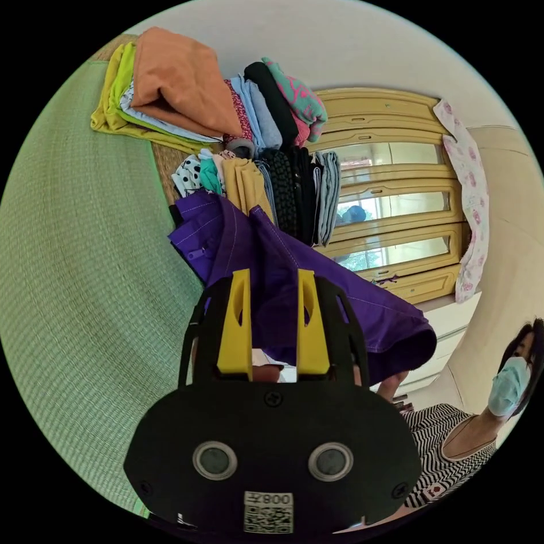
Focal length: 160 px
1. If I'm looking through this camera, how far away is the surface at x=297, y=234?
roughly 56.8 cm
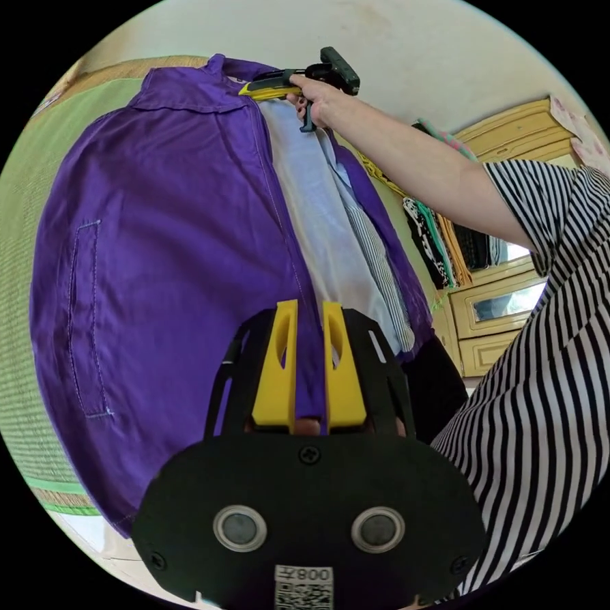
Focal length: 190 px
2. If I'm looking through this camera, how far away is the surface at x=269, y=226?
roughly 19.4 cm
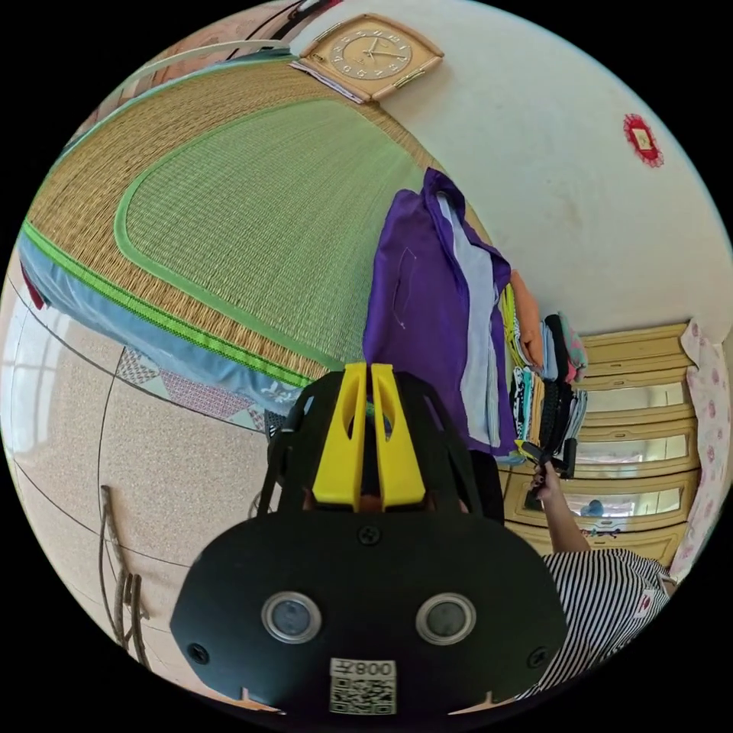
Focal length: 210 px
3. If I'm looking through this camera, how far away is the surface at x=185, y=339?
roughly 15.1 cm
